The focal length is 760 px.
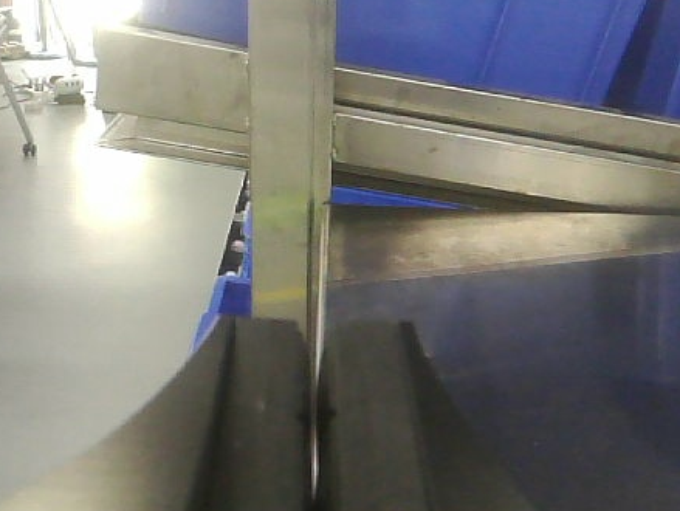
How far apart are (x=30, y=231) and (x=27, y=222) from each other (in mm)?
84

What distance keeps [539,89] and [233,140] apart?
0.956 feet

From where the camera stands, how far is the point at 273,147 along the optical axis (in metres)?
0.571

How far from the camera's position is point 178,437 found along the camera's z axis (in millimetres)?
84

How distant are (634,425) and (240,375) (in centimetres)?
30.0

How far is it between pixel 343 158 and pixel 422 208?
0.251 feet

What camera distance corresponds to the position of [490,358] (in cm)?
40.4

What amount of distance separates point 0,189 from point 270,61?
2.503 metres

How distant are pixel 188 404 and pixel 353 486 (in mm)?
23

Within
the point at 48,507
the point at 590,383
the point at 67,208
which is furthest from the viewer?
the point at 67,208

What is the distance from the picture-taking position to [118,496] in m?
0.072

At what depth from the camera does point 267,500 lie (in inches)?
3.19

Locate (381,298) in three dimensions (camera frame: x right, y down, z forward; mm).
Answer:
(25, 25, 459)

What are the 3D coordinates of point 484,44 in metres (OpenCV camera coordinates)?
(0.129, -0.189, 0.681)

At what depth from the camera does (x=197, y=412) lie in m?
0.089

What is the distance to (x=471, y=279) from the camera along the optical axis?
1.610ft

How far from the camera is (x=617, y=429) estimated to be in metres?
0.353

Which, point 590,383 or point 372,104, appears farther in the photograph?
point 372,104

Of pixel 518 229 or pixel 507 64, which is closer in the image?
pixel 518 229

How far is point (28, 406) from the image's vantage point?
1589 millimetres

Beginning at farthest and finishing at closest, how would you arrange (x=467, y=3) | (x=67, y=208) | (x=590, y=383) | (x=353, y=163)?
1. (x=67, y=208)
2. (x=467, y=3)
3. (x=353, y=163)
4. (x=590, y=383)

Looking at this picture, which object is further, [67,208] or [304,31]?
[67,208]

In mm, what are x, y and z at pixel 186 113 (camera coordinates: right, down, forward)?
(-125, -116, 612)
